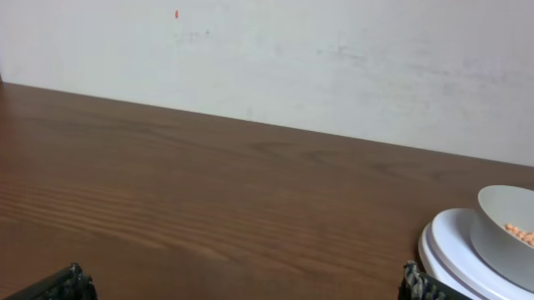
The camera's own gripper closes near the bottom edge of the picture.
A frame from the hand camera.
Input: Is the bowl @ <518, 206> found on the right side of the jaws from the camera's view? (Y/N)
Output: Y.
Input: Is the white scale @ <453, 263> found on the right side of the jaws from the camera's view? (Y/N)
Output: Y.
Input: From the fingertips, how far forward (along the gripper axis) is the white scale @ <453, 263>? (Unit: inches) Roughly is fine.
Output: Roughly 6in.
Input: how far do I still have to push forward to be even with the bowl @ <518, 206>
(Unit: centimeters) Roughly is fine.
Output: Roughly 22cm.
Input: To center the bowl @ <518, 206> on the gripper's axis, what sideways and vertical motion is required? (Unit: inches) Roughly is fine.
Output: 11in right, 4in down.
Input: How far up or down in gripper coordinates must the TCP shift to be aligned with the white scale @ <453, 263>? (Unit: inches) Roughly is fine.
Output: 5in down.
